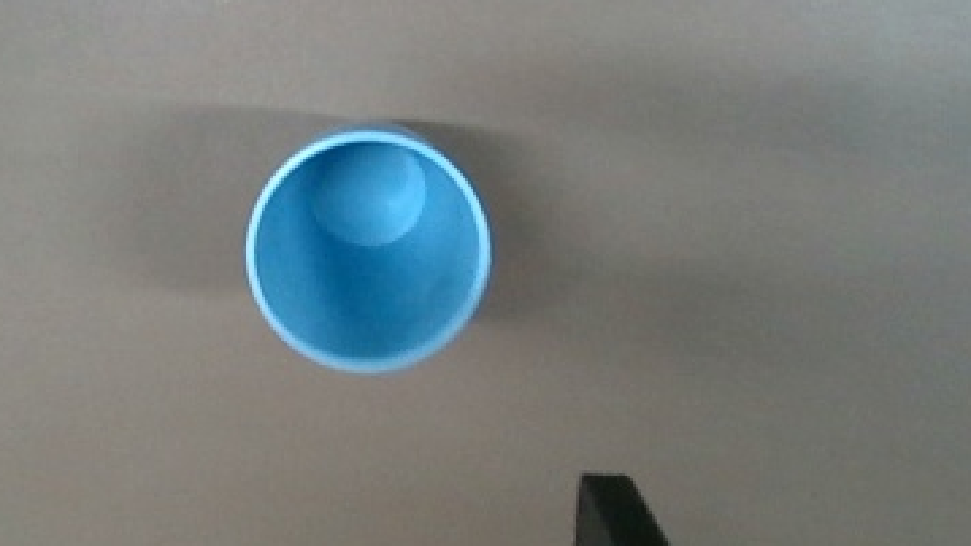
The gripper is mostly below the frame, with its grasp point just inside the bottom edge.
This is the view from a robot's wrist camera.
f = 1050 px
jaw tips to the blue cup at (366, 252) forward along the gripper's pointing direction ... 0.275 m.
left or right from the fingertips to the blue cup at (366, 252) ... Right.
